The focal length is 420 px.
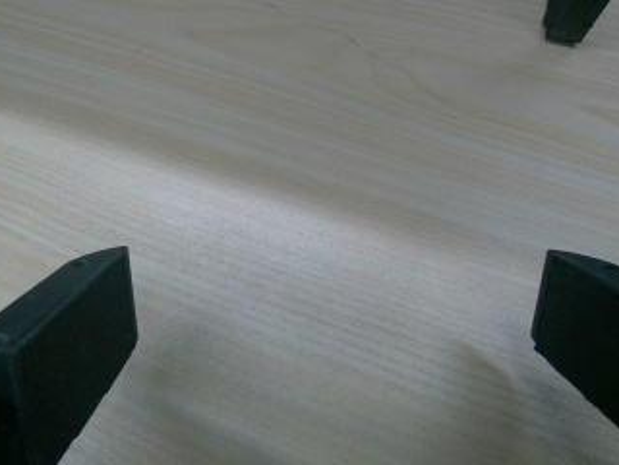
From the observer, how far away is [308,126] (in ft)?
0.586

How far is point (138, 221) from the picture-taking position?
148 millimetres

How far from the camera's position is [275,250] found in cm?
14.4

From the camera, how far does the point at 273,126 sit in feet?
0.581

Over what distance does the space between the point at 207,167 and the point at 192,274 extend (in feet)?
0.153

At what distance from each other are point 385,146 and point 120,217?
0.107m

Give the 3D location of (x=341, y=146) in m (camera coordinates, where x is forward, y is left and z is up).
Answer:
(0.174, -0.013, 0.035)

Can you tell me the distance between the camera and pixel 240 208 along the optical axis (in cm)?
15.5

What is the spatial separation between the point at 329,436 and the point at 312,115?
4.97 inches

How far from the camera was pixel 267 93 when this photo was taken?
18.8cm

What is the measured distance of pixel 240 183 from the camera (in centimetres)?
16.0

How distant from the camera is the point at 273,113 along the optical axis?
181 millimetres

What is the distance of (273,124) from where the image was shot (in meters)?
0.178

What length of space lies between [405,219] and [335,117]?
5.8 centimetres

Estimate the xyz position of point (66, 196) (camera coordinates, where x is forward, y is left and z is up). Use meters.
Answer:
(0.152, 0.090, 0.013)

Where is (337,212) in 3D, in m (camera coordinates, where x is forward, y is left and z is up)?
(0.156, -0.010, 0.007)
